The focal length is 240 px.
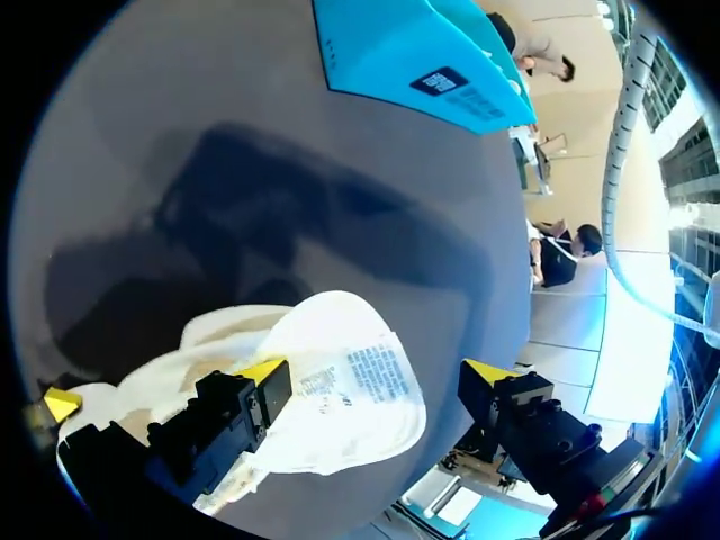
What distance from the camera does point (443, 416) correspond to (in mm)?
363

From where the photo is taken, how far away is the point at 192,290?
0.13m

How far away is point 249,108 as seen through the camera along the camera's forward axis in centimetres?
14.2

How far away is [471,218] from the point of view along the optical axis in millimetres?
376

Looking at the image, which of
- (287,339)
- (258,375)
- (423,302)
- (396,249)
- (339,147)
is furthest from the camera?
(423,302)

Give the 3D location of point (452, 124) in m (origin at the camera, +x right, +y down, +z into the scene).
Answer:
(0.135, -0.267, 0.337)

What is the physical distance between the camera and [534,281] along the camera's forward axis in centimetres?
132.9

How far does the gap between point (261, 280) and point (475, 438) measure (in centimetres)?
239.5

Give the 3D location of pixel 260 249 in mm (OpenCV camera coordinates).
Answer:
(-89, -21, 167)

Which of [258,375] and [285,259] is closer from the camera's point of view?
[258,375]

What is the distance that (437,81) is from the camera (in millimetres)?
194

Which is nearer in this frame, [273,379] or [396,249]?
[273,379]

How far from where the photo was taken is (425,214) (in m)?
0.29

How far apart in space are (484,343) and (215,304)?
469 mm

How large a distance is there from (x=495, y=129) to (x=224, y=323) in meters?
0.53

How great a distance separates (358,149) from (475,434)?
238.5cm

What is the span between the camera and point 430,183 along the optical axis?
297 millimetres
